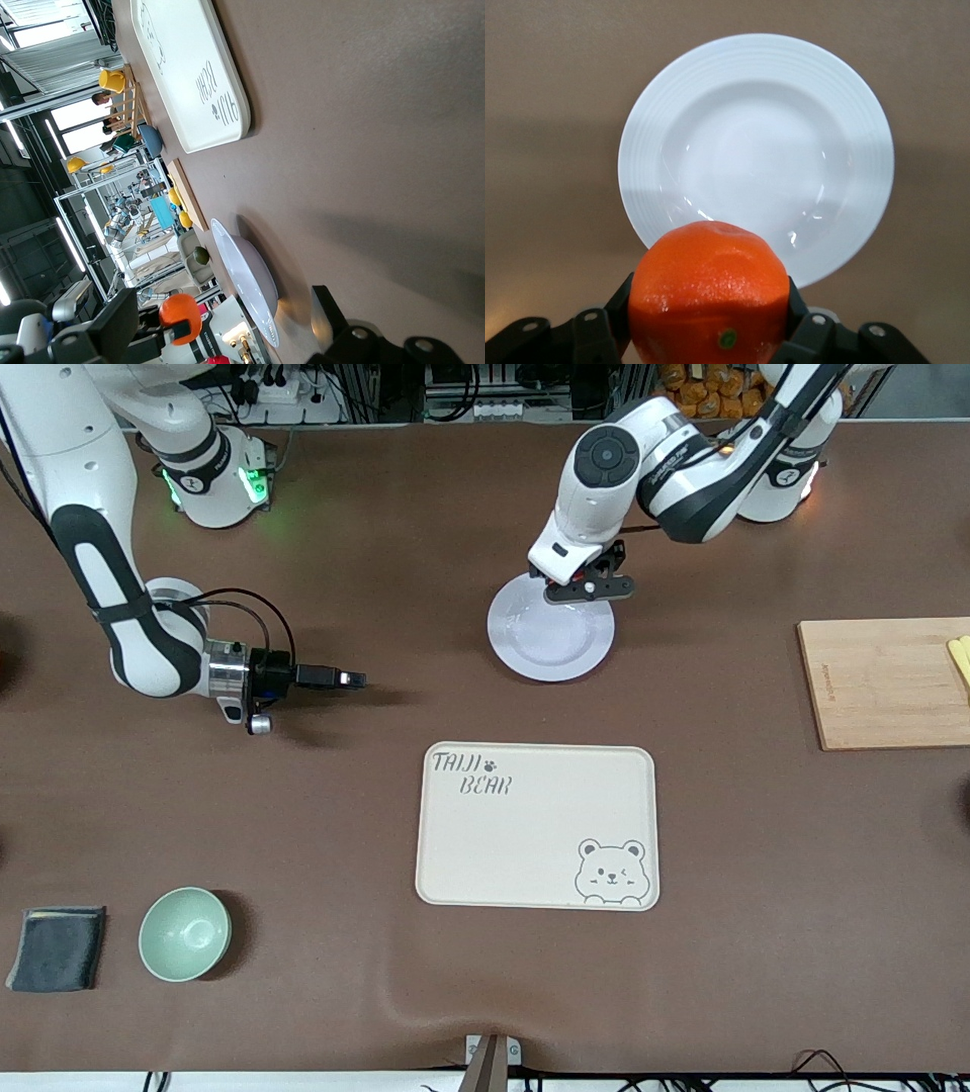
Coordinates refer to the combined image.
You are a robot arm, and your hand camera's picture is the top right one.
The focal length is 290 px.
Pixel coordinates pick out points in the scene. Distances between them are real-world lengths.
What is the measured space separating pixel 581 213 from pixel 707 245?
0.21 meters

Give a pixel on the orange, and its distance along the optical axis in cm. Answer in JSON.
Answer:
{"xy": [711, 292], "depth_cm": 10.8}

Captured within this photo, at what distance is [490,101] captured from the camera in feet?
0.82

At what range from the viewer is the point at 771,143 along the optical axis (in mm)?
247

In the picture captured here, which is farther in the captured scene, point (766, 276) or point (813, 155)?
point (813, 155)

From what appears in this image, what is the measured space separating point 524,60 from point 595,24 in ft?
0.22

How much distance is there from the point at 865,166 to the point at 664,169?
0.16m

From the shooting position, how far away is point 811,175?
254 mm

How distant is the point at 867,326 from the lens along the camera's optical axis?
0.346 feet

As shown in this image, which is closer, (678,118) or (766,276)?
(766,276)

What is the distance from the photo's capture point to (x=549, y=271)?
308mm

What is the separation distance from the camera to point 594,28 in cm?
22.8

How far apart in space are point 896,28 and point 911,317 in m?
0.29

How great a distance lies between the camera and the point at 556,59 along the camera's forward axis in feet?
0.78

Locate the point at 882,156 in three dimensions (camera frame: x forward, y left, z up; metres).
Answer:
(0.224, -0.117, 0.021)

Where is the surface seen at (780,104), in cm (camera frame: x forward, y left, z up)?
(23.1, -4.0, 6.4)

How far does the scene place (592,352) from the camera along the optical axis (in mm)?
84

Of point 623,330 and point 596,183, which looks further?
point 596,183
